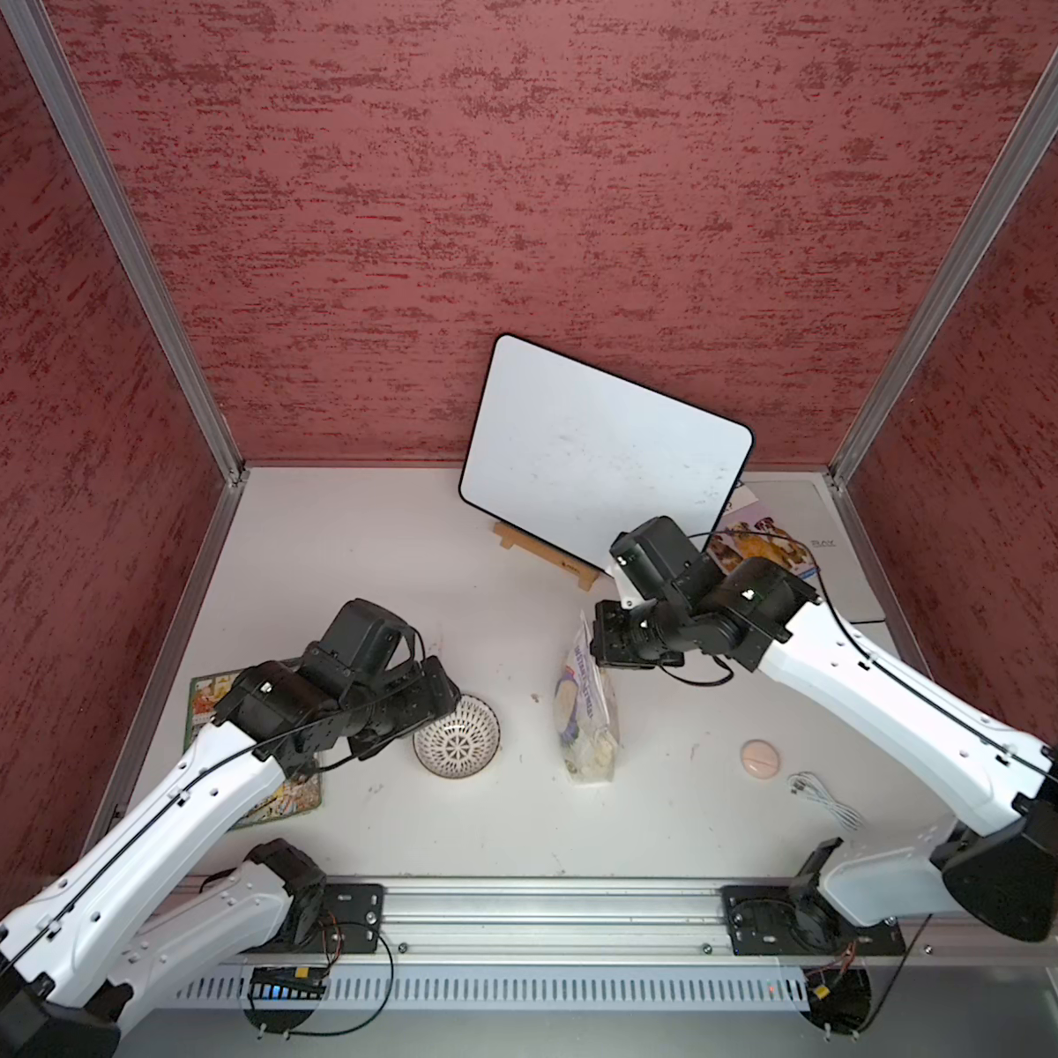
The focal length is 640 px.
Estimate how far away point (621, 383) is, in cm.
91.4
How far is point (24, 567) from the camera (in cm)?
73.4
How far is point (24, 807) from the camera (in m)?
0.745
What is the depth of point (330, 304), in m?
1.006
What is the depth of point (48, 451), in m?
0.773
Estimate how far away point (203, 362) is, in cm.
109.8
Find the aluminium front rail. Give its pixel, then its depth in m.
(488, 907), 0.774 m
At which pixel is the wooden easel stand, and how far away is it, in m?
(510, 538), 1.073 m
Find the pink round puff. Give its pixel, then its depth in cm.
(760, 758), 86.5 cm
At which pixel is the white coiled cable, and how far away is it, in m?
(809, 785), 0.843 m
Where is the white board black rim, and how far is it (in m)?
(577, 456), 0.977 m
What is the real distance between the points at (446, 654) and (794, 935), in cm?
56.1
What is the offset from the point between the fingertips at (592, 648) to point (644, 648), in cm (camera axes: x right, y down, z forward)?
3.5, -2.3, -12.1
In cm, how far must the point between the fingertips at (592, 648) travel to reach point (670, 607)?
18.4
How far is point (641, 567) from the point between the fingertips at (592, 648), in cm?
20.6
